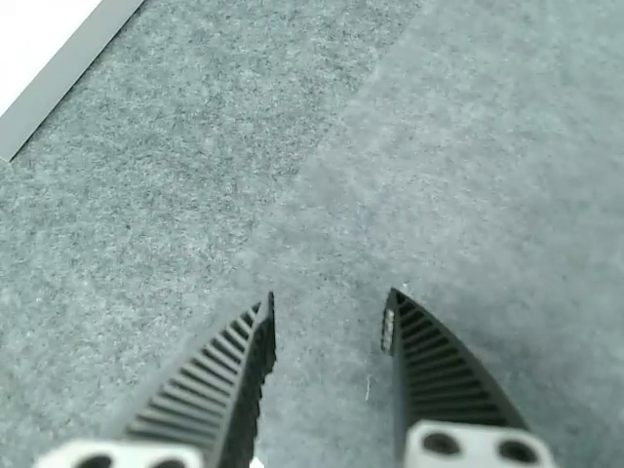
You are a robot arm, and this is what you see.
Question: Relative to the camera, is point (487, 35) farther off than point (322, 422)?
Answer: Yes.

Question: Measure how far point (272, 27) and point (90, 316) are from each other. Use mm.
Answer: 179 mm.

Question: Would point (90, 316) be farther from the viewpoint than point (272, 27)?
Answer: No.

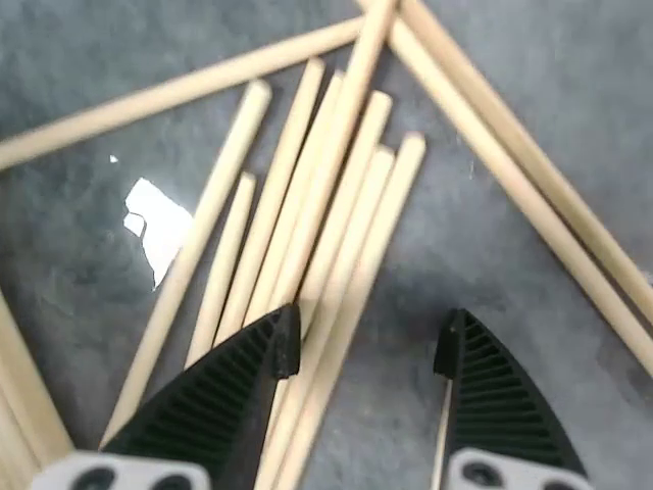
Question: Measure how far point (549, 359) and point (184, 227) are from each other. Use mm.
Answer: 106 mm.

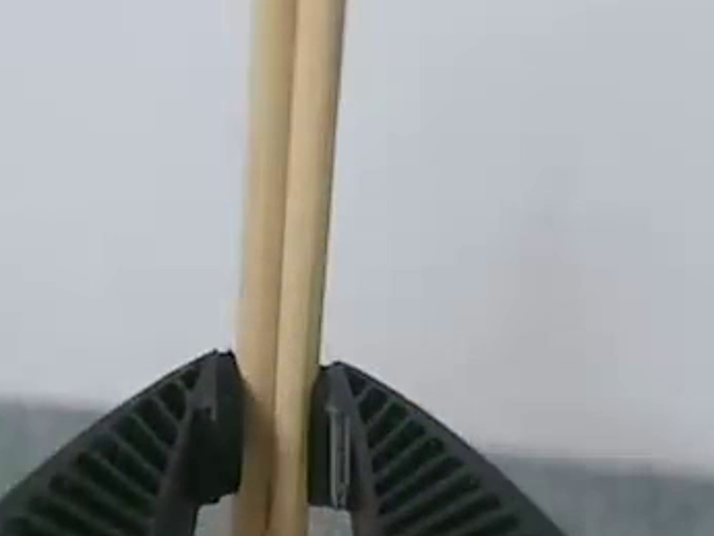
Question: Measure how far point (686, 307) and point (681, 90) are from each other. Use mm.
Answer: 108 mm.

